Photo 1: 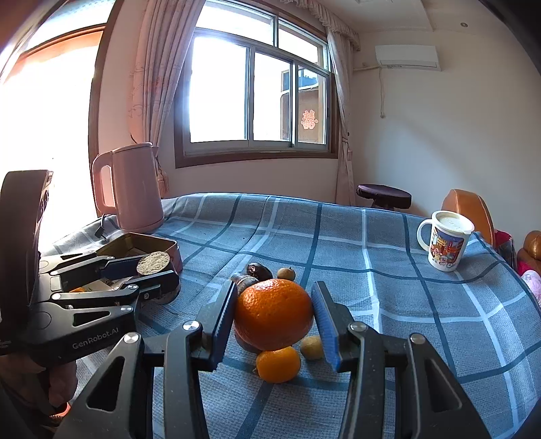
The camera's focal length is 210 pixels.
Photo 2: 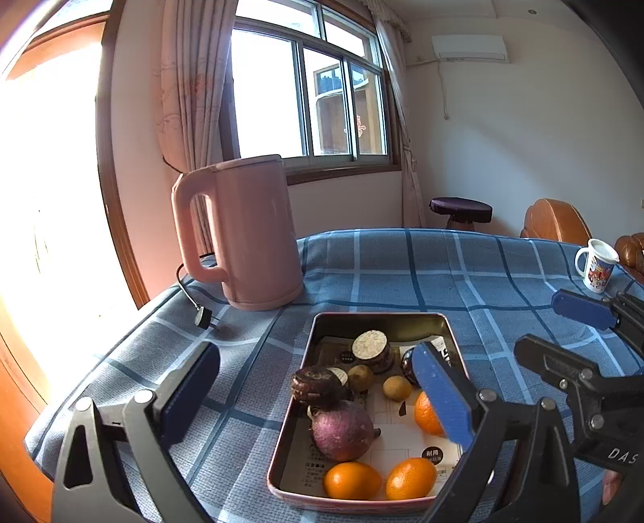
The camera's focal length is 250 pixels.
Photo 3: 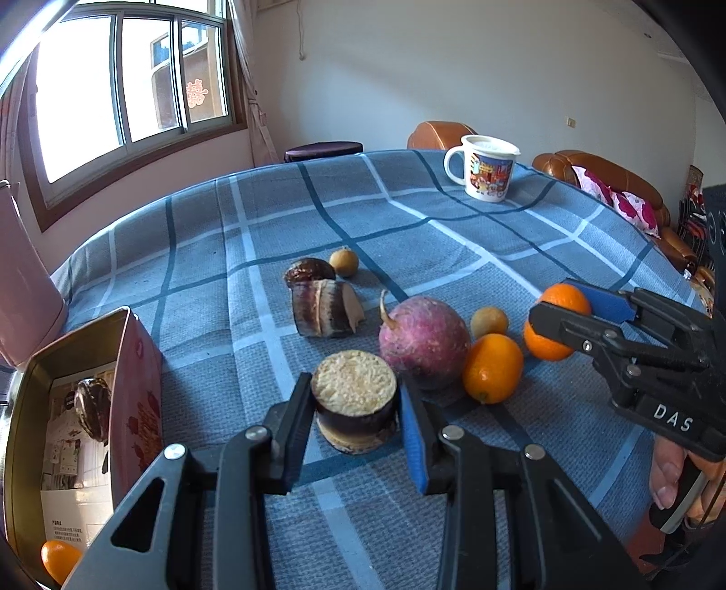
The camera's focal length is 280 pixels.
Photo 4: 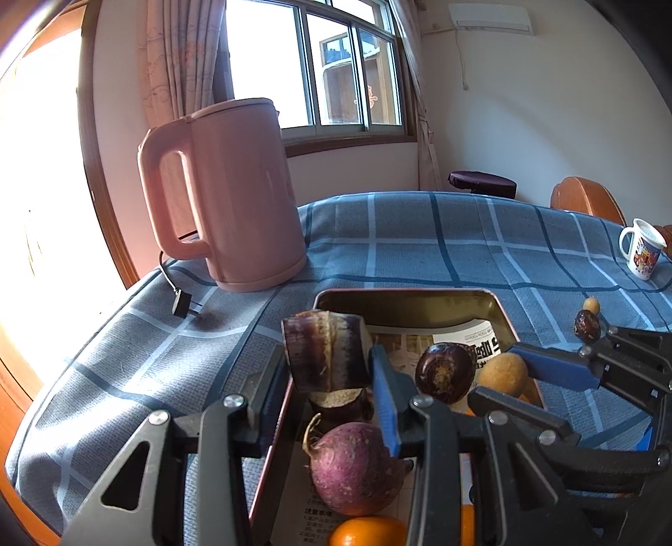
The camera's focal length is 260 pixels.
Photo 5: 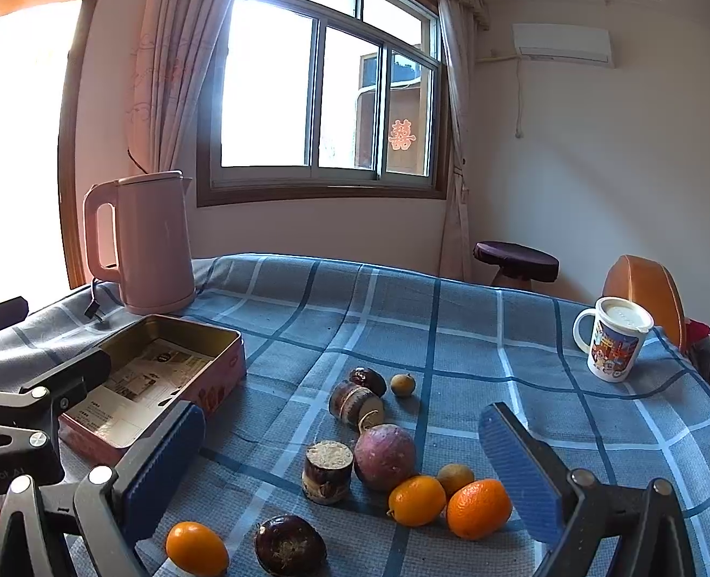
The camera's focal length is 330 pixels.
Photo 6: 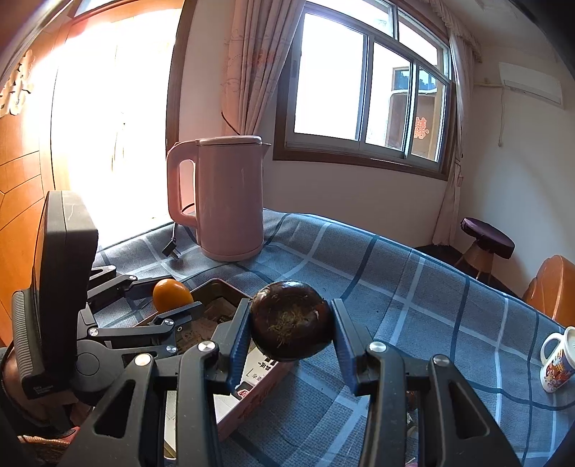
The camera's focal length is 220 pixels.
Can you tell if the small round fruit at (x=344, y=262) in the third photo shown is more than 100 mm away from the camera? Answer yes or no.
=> Yes.
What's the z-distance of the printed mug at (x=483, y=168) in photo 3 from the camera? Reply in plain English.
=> The depth is 354 mm.
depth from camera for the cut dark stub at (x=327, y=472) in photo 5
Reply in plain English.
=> I'd say 199 mm.
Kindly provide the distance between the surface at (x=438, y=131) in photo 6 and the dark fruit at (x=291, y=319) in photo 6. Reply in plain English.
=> Approximately 2407 mm.
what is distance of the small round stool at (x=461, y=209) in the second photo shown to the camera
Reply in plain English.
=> Around 1734 mm.
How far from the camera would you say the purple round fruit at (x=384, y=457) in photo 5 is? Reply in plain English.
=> Close to 204 mm.
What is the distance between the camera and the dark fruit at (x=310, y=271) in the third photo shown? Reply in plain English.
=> Roughly 197 mm from the viewpoint.
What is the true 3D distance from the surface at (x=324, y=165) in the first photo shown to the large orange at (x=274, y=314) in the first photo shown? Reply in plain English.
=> 2276 mm or so.
